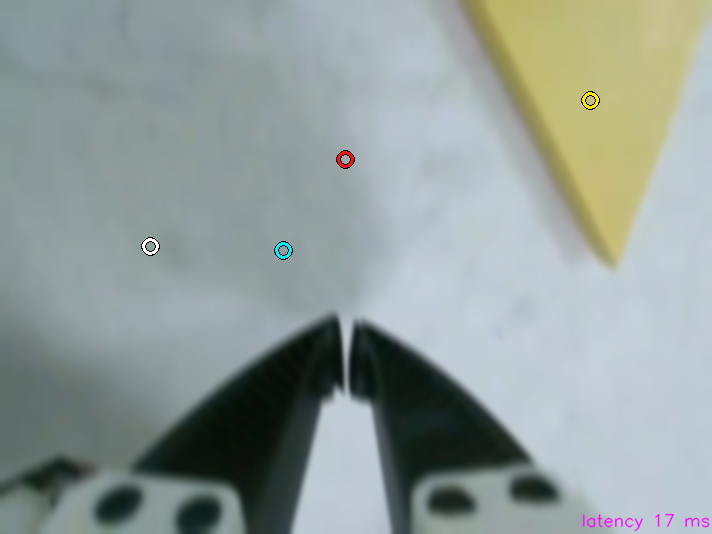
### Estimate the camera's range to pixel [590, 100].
Looks like 11.5 centimeters.

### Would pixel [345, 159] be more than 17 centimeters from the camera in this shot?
No.

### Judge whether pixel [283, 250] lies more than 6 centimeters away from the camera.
Yes.

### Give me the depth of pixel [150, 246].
Roughly 12.8 centimeters.

